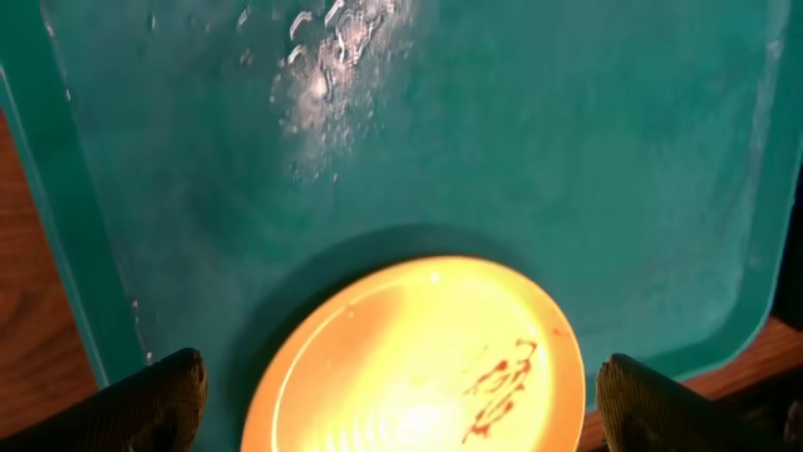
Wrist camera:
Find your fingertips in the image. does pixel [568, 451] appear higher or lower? Lower
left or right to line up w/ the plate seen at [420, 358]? Right
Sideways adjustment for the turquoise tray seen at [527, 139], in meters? Right by 0.065 meters
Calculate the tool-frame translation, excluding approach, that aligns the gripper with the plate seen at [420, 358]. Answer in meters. Right by 0.010 meters / down by 0.083 meters
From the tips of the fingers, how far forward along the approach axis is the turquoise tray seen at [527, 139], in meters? Roughly 0.140 meters
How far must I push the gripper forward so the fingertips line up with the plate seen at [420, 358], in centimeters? Roughly 9.0 centimeters
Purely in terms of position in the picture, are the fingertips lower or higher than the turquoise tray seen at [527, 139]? Lower
